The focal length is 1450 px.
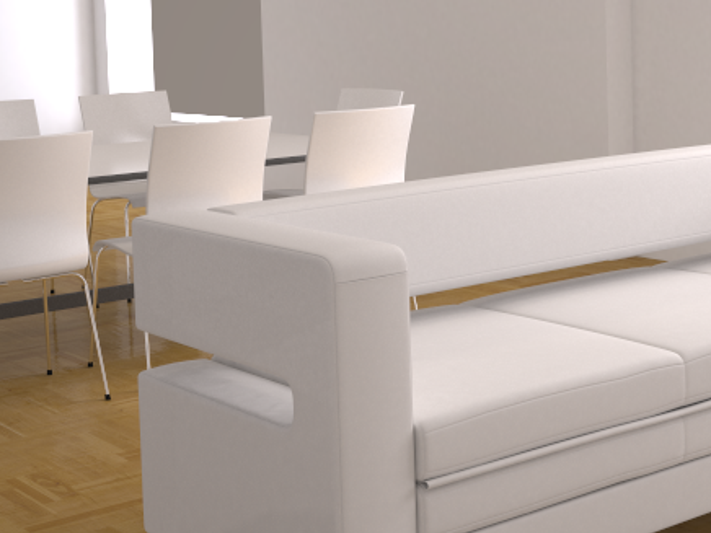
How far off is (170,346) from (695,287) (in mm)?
2544

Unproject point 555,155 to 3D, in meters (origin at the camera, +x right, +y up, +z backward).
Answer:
(1.05, 0.58, -7.52)

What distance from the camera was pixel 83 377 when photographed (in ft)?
17.6

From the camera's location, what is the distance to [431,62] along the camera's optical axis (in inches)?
325

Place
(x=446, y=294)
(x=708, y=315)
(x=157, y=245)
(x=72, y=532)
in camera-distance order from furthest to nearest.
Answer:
1. (x=446, y=294)
2. (x=72, y=532)
3. (x=708, y=315)
4. (x=157, y=245)

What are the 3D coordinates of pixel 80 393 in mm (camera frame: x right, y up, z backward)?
(-950, -433, -5149)

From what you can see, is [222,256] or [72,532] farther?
[72,532]

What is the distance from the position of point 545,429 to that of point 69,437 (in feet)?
6.80

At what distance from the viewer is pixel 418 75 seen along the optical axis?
8.36 meters

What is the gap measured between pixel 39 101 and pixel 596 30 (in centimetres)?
574

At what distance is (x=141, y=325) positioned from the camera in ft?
10.8

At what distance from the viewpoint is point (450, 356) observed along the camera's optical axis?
128 inches

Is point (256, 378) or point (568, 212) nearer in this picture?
point (256, 378)

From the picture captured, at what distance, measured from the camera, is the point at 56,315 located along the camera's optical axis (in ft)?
21.3

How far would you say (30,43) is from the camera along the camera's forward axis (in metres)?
11.4

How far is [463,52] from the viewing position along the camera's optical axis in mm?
7998

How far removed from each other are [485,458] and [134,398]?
236 cm

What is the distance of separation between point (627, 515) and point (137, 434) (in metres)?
1.91

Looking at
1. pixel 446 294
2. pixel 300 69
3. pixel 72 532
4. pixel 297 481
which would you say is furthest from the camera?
pixel 300 69

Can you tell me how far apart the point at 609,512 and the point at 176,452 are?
0.94 meters

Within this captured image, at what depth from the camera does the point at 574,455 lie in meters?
3.08

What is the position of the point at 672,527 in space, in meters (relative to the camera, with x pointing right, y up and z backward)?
(0.79, -0.64, -3.64)

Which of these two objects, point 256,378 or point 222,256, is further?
point 256,378
